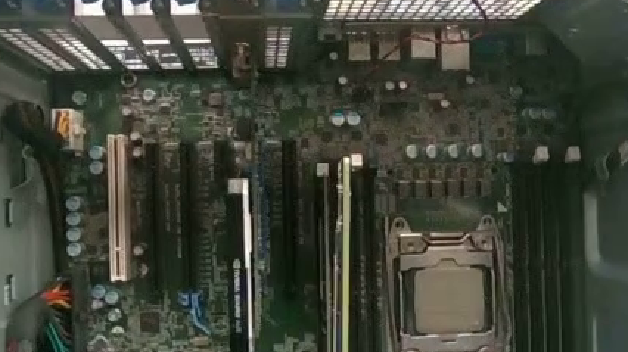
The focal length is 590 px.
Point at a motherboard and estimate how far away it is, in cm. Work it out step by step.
Location: (310, 224)
Opposite edges: (89, 272), (576, 253)
Size in pixels = sqrt((576 - 89)^2 + (272 - 253)^2) = 487 px
Real size: about 30.2 cm
Depth = focal length * real size / size in pixels = 590 * 30.2 / 487 = 36.6 cm
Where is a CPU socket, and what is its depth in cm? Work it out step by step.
Location: (447, 315)
Opposite edges: (388, 300), (503, 293)
Size in pixels = sqrt((503 - 388)^2 + (300 - 293)^2) = 115 px
Real size: about 7.2 cm
Depth = focal length * real size / size in pixels = 590 * 7.2 / 115 = 36.9 cm
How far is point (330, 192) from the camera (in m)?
0.35
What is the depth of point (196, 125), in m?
0.36
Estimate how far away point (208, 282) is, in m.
0.35
